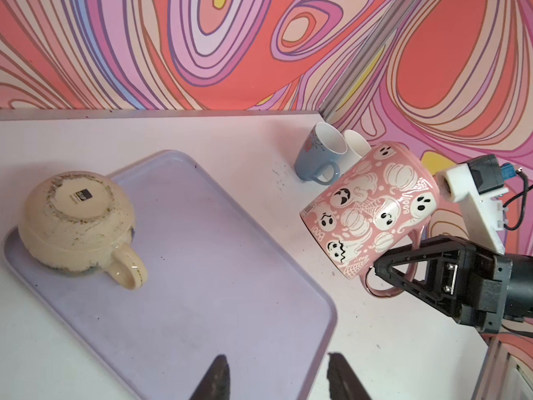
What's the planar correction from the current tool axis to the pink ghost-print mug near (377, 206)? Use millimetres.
right by 94 millimetres, down by 22 millimetres
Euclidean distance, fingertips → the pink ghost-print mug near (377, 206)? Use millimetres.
around 196 millimetres
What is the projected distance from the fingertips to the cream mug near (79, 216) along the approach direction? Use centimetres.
around 17.4 centimetres
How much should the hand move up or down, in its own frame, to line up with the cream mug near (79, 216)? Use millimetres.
down by 32 millimetres
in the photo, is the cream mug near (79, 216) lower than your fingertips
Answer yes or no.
no
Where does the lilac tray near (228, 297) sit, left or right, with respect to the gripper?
left
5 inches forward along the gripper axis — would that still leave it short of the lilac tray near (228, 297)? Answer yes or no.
yes
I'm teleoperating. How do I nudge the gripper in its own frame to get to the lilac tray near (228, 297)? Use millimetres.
left by 67 millimetres, down by 186 millimetres, forward by 239 millimetres
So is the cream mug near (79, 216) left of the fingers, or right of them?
left
